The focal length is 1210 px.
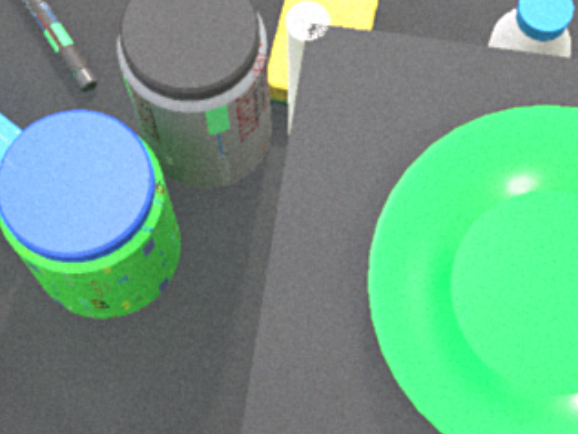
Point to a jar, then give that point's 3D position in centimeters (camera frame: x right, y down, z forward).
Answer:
[88,214], at (-10.4, -0.2, 64.4)

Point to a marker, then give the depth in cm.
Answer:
(50, 24), 80.6 cm

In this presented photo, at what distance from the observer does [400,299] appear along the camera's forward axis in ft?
1.51

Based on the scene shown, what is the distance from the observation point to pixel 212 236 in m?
0.77

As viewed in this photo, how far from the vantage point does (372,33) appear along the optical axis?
0.51m

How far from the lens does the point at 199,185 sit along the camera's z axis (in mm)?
770

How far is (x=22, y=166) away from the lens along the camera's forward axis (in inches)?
25.68

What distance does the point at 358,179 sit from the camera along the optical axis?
0.49 meters
